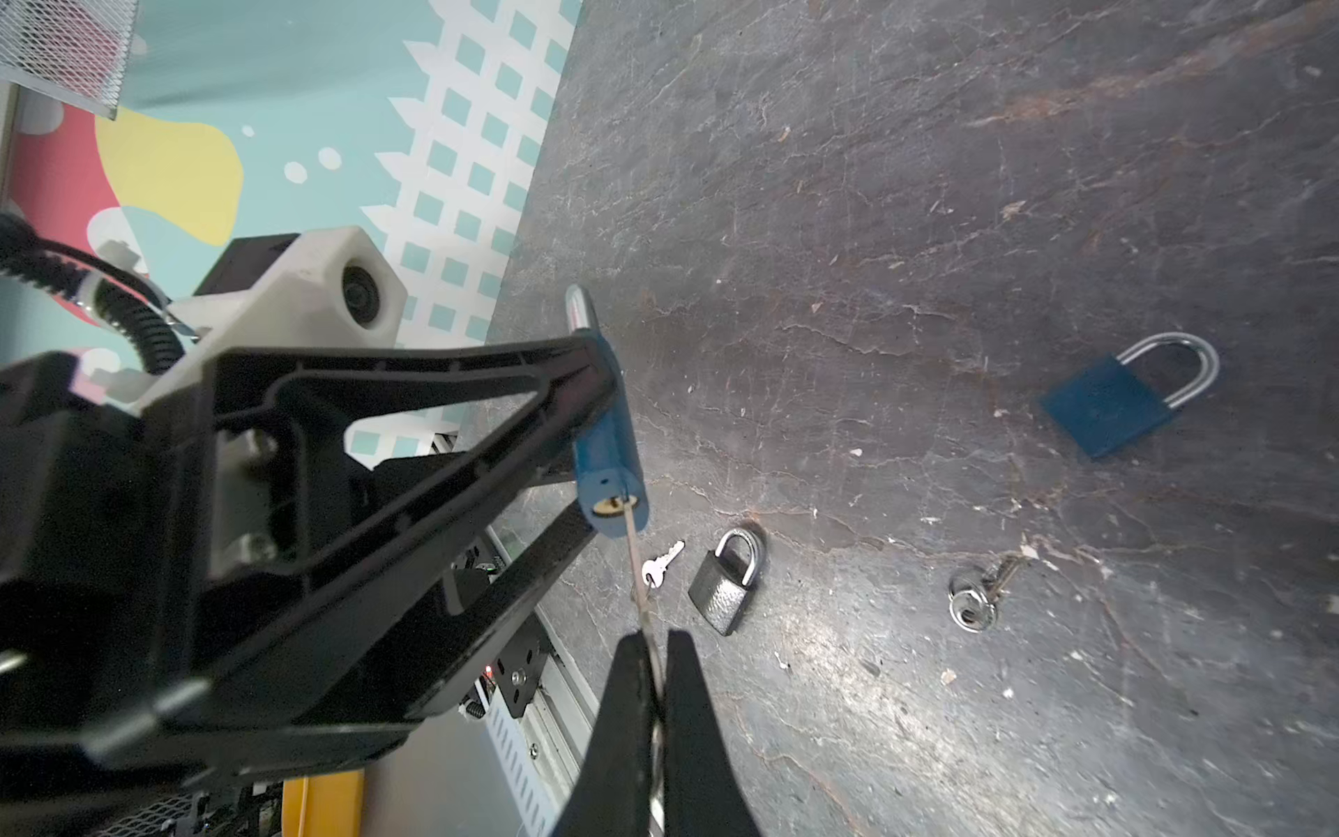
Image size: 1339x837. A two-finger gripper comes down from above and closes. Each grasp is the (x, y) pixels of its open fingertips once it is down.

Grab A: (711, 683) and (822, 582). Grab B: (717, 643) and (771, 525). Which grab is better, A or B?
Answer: B

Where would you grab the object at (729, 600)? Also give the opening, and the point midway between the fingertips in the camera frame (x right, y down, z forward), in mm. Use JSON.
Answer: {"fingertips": [[702, 543], [768, 610]], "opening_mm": 53, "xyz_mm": [41, 89, 257]}

